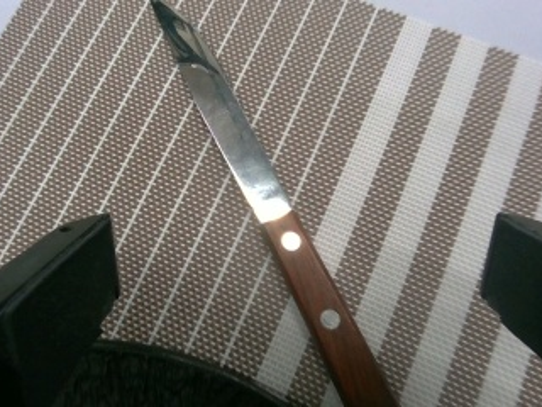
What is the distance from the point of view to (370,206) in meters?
0.132

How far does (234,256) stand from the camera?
0.129 meters

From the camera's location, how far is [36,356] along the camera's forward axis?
6.0 centimetres

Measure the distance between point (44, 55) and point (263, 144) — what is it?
0.098 meters

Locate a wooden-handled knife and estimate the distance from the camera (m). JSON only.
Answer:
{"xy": [326, 317], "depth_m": 0.118}

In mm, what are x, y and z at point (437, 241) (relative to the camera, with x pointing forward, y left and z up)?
(129, -58, -13)

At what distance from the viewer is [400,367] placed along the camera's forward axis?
12.1 cm

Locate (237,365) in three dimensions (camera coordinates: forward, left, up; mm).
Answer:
(121, 11, -53)

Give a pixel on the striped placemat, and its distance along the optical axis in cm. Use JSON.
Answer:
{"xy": [429, 117], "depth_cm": 13.8}

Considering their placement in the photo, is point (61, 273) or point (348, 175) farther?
point (348, 175)

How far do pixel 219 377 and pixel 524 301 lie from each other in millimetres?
75

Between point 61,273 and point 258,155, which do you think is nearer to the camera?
point 61,273

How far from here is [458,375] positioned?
120 millimetres

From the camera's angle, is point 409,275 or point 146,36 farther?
point 146,36

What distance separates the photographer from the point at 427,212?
0.429 ft

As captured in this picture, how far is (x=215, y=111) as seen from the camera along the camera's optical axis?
0.140m

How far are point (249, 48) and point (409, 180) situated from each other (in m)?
0.080

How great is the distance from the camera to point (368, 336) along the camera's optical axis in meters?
0.123

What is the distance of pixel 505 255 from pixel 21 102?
171 mm
